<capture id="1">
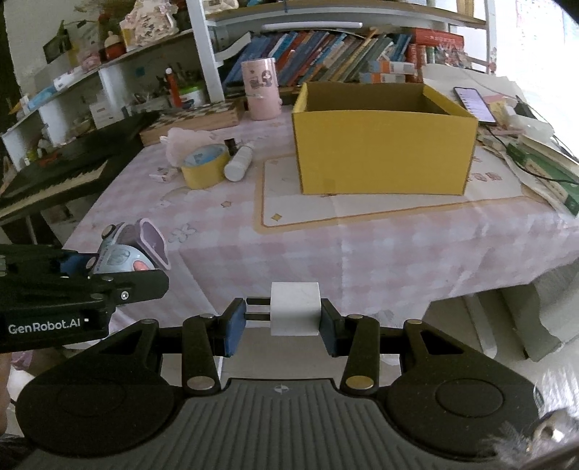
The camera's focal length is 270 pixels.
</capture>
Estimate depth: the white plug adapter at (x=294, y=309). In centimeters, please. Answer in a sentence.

The white plug adapter at (x=294, y=309) sits about 13.2 centimetres away.

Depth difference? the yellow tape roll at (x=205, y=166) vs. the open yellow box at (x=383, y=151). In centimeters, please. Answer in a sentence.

Depth difference is 10.2 centimetres.

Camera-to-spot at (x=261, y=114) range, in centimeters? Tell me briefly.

63.6 centimetres, roughly.

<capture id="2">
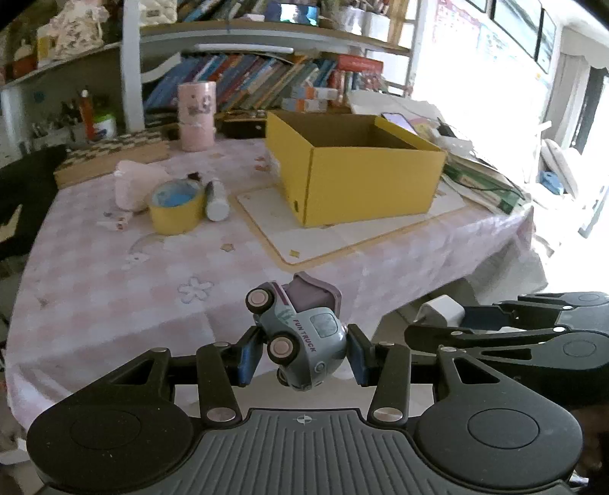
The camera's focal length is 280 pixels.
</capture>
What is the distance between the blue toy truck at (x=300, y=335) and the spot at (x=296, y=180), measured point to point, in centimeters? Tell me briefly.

Close to 29.1 centimetres.

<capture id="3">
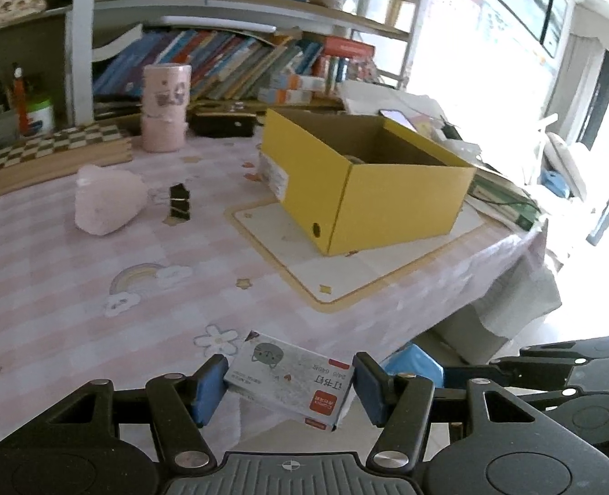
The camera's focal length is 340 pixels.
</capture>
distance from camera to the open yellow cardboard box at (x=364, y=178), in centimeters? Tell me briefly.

Somewhere near 34.4 centimetres.

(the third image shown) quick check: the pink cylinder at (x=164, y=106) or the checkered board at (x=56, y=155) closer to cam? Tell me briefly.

The checkered board.

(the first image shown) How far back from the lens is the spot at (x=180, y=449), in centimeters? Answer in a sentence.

I'd say 3.4 centimetres.

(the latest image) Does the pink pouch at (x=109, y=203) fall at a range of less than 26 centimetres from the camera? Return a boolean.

false

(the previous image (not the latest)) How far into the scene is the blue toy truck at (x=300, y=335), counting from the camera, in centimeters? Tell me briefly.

12.1 centimetres or so.

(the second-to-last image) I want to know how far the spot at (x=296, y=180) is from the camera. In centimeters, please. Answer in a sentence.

It's roughly 37.5 centimetres from the lens.

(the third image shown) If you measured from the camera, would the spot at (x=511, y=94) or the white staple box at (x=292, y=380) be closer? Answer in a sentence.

That's the white staple box at (x=292, y=380).

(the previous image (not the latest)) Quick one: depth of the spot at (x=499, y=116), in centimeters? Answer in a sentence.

The camera is 169.7 centimetres from the spot at (x=499, y=116).

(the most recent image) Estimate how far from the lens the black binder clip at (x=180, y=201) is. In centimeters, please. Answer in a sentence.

It's roughly 39.3 centimetres from the lens.

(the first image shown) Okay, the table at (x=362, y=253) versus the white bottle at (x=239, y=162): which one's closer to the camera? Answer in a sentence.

The table is closer to the camera.

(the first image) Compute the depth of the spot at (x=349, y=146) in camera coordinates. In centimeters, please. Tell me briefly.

30.4 centimetres.

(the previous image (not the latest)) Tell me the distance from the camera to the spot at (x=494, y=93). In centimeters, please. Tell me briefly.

Approximately 152.5 centimetres.

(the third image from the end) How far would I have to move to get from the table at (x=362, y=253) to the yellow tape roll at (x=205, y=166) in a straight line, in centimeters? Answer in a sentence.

I'd say 26.6 centimetres.

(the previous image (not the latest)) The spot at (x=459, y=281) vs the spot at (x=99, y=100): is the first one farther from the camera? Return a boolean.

true

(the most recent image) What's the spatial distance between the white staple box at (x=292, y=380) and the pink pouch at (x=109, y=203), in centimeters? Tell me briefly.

Looks like 30.6 centimetres.

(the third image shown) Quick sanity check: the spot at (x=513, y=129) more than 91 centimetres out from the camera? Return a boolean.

true

